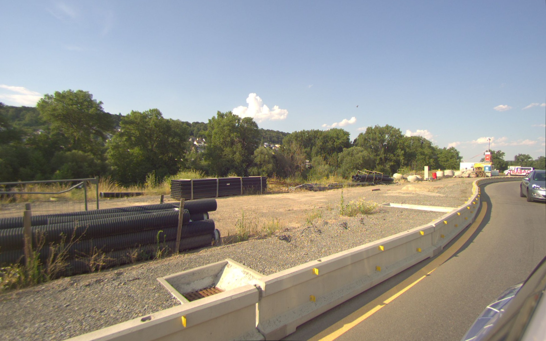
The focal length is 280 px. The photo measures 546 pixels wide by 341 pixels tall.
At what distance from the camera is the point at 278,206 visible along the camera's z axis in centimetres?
1211

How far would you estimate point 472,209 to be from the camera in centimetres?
833

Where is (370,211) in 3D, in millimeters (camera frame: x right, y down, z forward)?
(3502, 1477, 9752)

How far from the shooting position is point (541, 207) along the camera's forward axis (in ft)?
34.4

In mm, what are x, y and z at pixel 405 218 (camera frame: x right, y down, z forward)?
(3952, 1424, 8173)

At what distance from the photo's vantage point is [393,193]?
54.0 ft

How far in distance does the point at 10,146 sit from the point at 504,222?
107019 millimetres

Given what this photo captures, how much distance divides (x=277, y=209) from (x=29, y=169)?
312ft

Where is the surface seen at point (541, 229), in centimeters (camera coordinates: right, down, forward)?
(663, 146, 688)

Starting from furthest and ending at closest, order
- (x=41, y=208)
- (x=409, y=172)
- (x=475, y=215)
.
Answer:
(x=409, y=172)
(x=41, y=208)
(x=475, y=215)

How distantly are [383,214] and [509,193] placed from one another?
40.3ft

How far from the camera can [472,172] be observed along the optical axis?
46.7 m

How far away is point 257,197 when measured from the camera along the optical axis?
50.8ft

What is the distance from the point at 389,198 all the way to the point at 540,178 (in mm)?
6783

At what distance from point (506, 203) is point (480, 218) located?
16.2ft

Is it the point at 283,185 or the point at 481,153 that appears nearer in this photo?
the point at 283,185

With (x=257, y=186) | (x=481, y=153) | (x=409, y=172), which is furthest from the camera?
(x=481, y=153)

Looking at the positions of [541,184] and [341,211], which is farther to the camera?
[541,184]

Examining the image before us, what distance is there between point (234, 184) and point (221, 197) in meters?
1.30

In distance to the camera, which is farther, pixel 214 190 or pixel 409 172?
pixel 409 172

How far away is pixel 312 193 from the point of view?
61.0 ft

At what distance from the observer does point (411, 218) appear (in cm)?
812

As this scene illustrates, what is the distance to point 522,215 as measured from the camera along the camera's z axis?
8824mm
